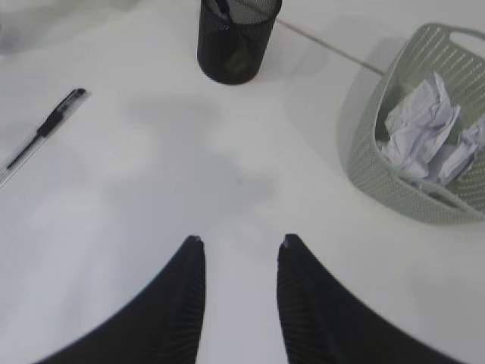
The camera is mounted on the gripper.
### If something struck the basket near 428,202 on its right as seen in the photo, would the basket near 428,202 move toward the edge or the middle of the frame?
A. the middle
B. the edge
A

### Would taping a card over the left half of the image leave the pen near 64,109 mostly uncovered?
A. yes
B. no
B

